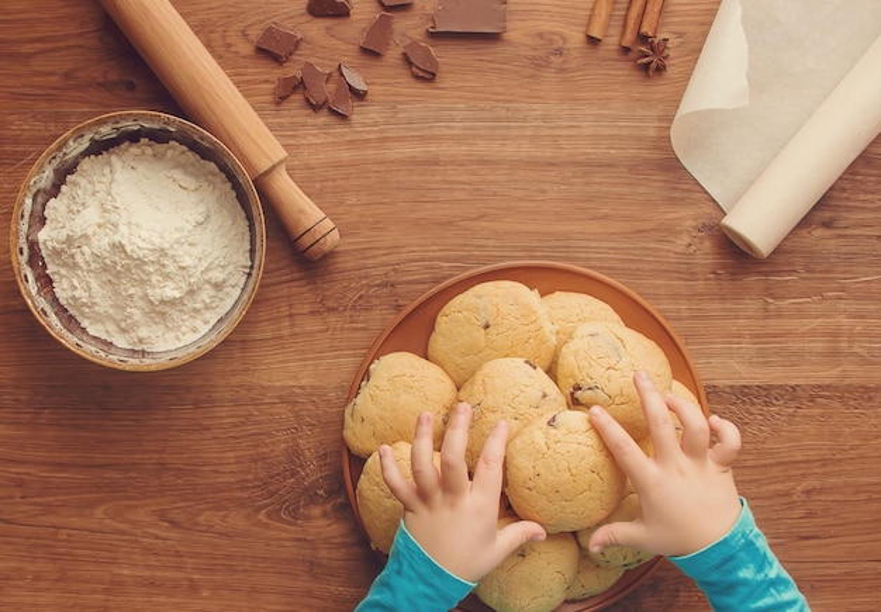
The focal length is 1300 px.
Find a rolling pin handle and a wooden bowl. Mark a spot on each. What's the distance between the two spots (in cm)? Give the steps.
Rolling pin handle: pixel (297, 214), depth ≈ 81.8 cm
Wooden bowl: pixel (51, 187), depth ≈ 79.8 cm
Gap across the image ≈ 15.0 cm
Depth gap = 81.8 - 79.8 = 2.0 cm
Total distance = sqrt(gap across the image^2 + depth gap^2) = sqrt(15.0^2 + 2.0^2) = 15.1 cm
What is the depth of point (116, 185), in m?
0.791
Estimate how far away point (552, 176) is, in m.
0.858
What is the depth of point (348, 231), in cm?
85.2
